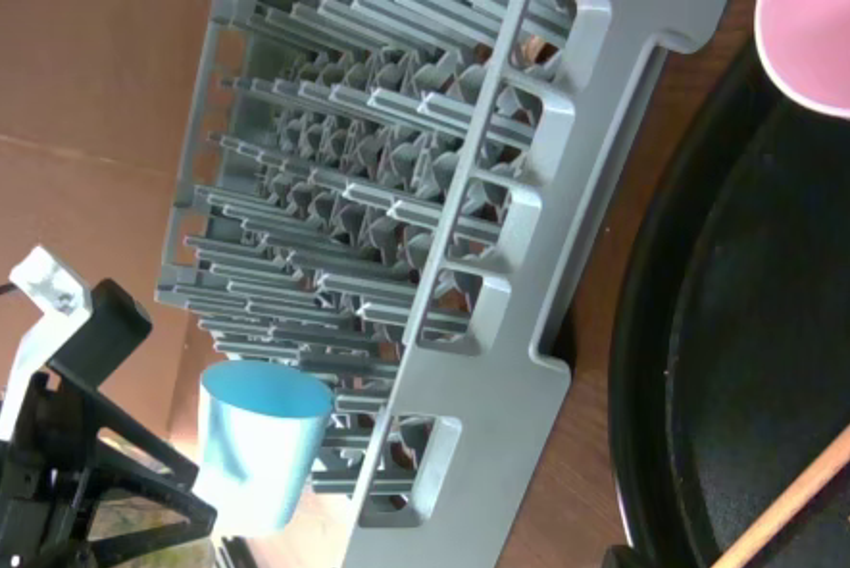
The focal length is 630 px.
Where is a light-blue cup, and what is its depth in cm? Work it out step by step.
Location: (266, 405)
Edges: (251, 534), (270, 362)
Span in the image = sqrt((270 - 251)^2 + (534 - 362)^2) = 173 px
Actual span ≈ 9.0 cm
Distance = focal length * actual span / span in the image = 630 * 9.0 / 173 = 32.8 cm
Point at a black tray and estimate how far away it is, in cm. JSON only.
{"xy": [793, 282], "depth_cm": 23.5}
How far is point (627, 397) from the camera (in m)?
0.275
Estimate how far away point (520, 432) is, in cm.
32.1
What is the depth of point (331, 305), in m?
0.526
